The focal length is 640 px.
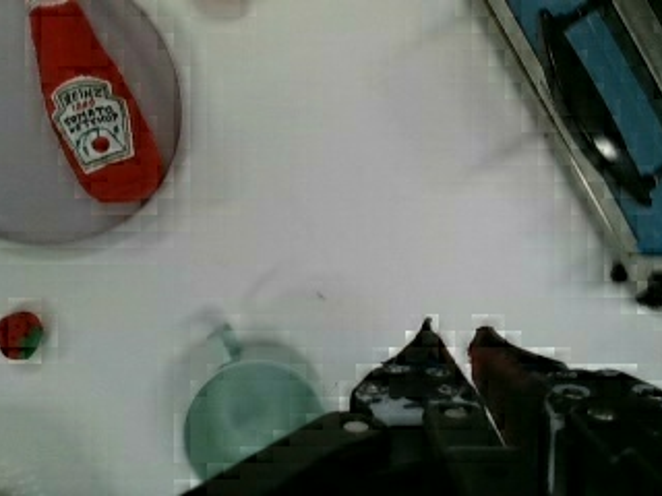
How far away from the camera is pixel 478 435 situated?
0.10 metres

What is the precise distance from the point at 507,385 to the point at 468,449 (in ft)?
0.16

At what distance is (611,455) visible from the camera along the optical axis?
95 millimetres

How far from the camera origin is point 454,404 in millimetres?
117

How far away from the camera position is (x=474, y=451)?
9.2 centimetres

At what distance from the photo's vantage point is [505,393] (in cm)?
14.0

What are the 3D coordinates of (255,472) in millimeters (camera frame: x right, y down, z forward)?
(-11, 33, 95)

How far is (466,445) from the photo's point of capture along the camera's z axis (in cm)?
9.6

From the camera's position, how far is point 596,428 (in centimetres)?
10.7

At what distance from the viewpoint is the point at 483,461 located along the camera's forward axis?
0.09 meters

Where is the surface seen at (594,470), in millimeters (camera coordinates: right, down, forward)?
(41, 35, 101)

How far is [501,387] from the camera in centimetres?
14.4

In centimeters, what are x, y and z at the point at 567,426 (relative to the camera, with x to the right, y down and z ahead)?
(4.1, 3.1, 11.2)
